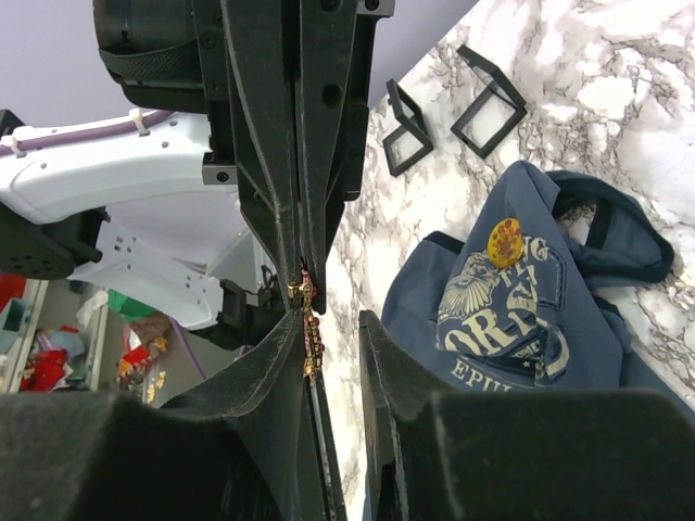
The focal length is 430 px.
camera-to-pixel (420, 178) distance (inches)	22
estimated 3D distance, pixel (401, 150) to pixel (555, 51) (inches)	9
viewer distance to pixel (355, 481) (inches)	19
